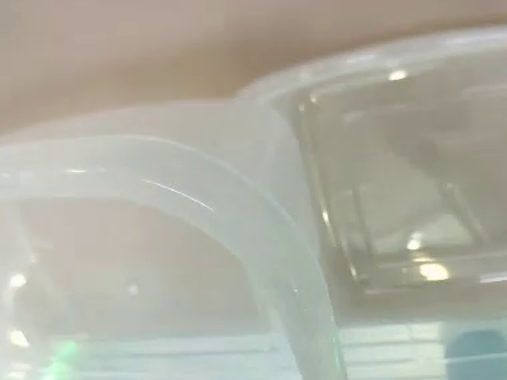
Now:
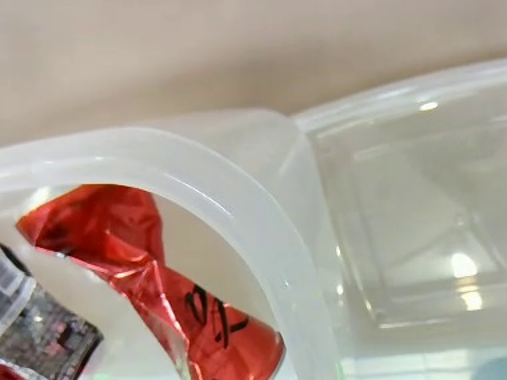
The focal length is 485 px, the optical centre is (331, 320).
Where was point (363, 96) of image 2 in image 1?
[353, 59]
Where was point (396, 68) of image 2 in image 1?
[388, 33]
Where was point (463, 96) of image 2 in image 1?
[455, 64]
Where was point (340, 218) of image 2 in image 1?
[324, 182]
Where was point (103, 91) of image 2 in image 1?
[84, 48]
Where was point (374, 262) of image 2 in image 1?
[356, 228]
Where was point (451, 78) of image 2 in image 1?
[443, 45]
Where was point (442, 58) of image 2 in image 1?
[435, 24]
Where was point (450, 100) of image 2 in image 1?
[441, 67]
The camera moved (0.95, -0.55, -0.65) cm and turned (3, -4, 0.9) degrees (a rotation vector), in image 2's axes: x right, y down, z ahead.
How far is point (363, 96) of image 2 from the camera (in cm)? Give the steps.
Match in image 1: (353, 59)
Lens distortion: too large to triangulate
Depth ~ 26.8 cm
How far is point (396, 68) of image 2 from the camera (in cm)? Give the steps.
Match in image 1: (388, 33)
Lens distortion: too large to triangulate
Depth ~ 25.5 cm
